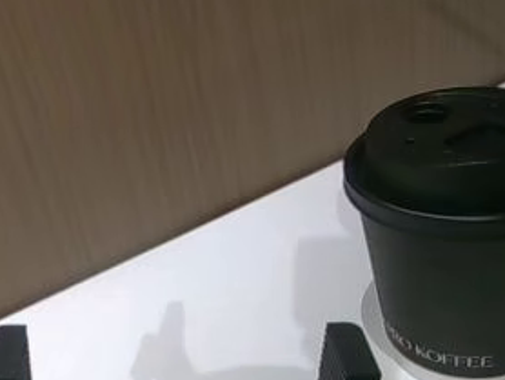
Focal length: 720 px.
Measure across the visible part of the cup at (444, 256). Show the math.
Physical size ≈ 11.3 cm
Opposite edges: (408, 363), (501, 90)
Size in pixels = sqrt((501 - 408)^2 + (363 - 90)^2) = 288 px
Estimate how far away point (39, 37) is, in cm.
35.9
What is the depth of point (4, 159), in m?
0.376
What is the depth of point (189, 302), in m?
0.390
